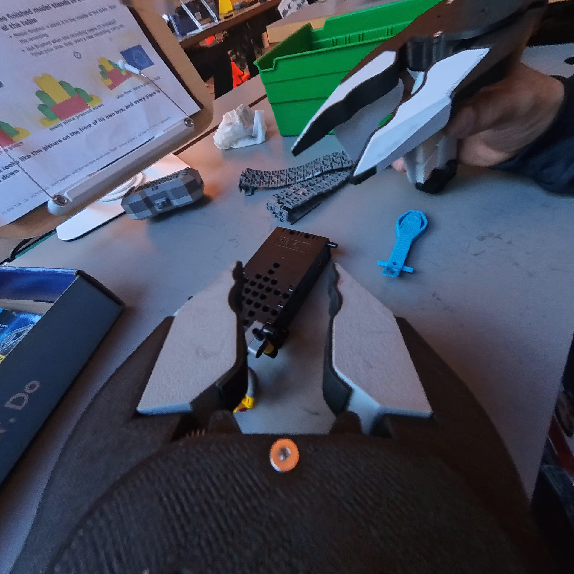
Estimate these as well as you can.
Now find how far the stand at pixel [93, 77] is from the crumpled white wrapper at pixel [239, 130]. No need to be exact.

The distance is about 20 cm.

Find the difference in distance from the camera, the crumpled white wrapper at pixel [239, 130] versus the stand at pixel [93, 77]. No need to be exact.

I'd say 13 cm.

Depth estimate for the green plastic bin at pixel [310, 71], please. No need to be exact.

That's 32 cm.

How far off is point [15, 19] from whoever took this picture? No need to be exact.

I'd estimate 25 cm.

Tell me the distance between the camera and point [303, 420]. No need to be exact.

Close to 15 cm.

Between point [110, 273] and point [359, 280], which is at greater depth?

Point [110, 273].

